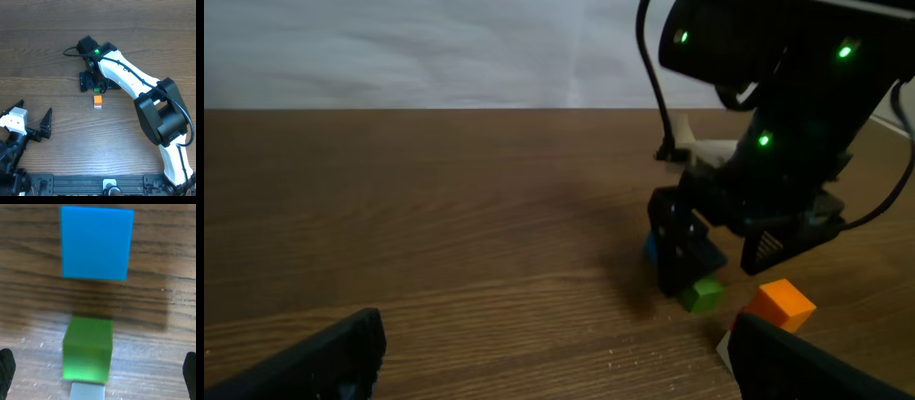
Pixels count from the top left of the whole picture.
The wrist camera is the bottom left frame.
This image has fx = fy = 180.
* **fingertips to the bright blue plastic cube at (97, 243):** 62 mm.
